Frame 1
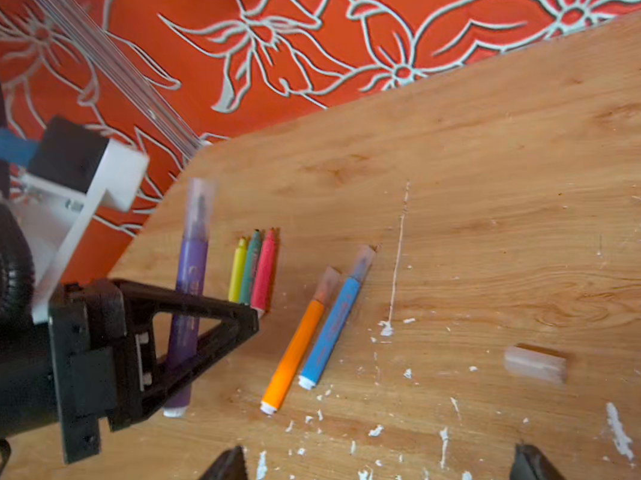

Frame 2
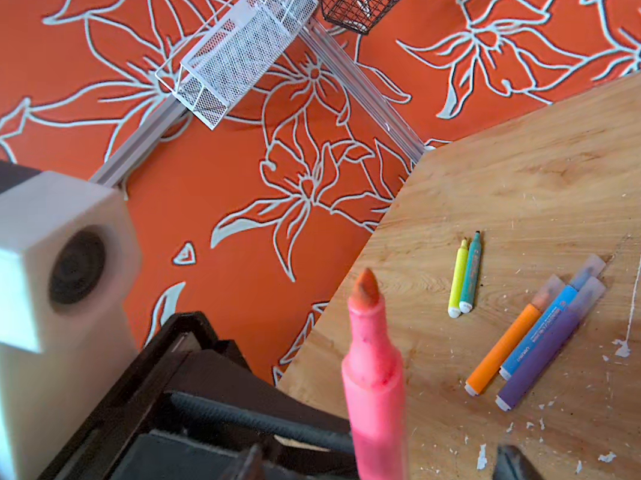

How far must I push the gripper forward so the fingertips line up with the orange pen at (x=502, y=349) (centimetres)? 23.2 cm
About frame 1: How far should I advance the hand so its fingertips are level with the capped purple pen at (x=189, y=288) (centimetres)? 14.1 cm
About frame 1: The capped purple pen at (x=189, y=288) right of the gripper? no
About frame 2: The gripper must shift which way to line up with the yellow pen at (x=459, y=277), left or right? right
